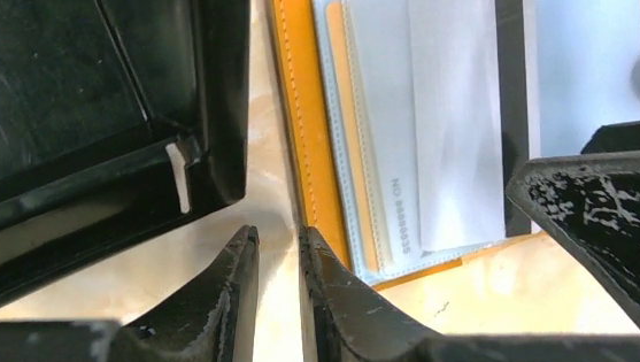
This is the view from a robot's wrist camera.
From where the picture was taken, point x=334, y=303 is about 8.9 centimetres away.
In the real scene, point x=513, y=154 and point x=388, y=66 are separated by 5.9 centimetres, point to point.
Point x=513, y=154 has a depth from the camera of 18.4 centimetres.
